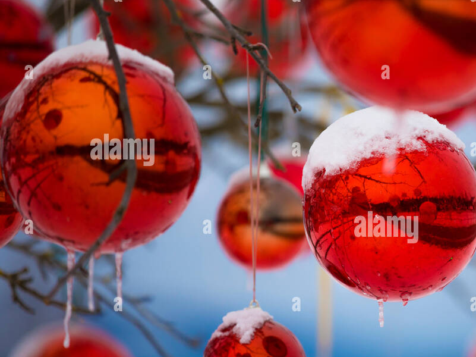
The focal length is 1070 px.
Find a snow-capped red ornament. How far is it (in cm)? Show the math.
Location: (391, 203)
Edge pixels: (354, 113), (428, 293)
Size in pixels = √((428 − 354)² + (293 − 113)²) = 195 px
Physical size ≈ 10.0 cm
Distance = focal length × physical size / size in pixels = 1070 × 10.0 / 195 = 54.9 cm
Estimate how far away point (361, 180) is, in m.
0.550
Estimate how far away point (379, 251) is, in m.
0.546
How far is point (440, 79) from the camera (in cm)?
47.6
